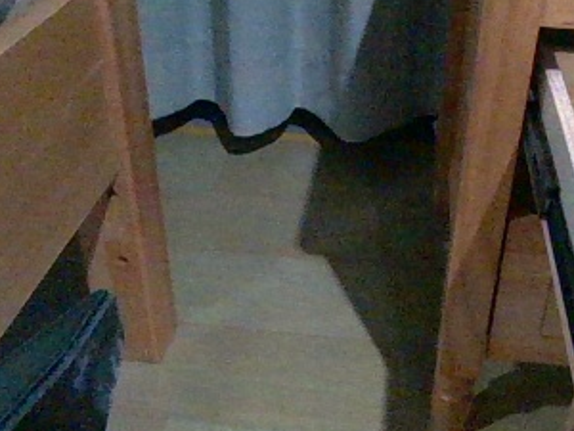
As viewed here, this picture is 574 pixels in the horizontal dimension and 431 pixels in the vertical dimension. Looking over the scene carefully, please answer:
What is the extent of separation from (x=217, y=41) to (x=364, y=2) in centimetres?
22.2

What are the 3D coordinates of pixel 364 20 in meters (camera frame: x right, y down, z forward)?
(0.097, -0.244, 0.936)

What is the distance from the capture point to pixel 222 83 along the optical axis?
105.8 centimetres

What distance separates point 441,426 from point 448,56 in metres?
0.41

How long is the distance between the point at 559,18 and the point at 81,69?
327 millimetres

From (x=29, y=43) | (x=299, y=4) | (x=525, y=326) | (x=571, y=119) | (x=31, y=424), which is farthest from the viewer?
(x=299, y=4)

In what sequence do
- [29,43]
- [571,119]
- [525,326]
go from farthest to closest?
[525,326], [29,43], [571,119]

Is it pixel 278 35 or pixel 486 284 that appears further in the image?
pixel 278 35

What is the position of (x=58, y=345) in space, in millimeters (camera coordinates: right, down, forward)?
(-25, 14, 88)

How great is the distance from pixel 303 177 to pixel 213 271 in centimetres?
23.6

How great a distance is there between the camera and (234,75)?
102.0 cm

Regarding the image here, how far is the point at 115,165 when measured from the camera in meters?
0.62

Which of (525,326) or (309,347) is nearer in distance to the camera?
(525,326)

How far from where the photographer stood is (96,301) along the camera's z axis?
96mm

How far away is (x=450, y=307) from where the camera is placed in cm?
57.6

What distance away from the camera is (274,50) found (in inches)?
39.30

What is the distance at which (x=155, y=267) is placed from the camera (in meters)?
0.68

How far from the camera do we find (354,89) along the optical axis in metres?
1.00

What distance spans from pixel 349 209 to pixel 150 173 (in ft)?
1.27

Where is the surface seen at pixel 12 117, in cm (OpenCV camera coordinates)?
(-16.1, -5.8, 46.3)

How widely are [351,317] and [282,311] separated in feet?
0.24

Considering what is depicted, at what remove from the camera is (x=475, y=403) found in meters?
0.71

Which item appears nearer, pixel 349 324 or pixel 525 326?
pixel 525 326
